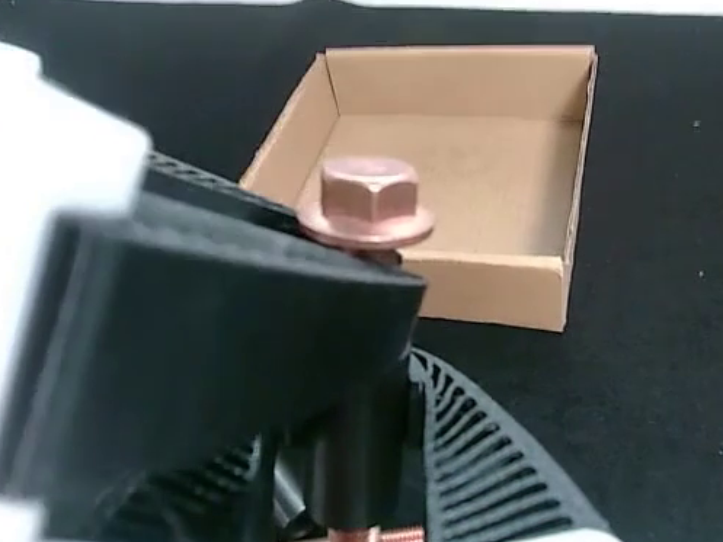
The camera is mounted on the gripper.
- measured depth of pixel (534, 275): 0.259 m.
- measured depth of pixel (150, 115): 0.481 m.
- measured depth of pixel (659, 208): 0.317 m.
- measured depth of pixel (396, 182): 0.089 m.
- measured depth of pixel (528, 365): 0.272 m.
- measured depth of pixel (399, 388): 0.119 m.
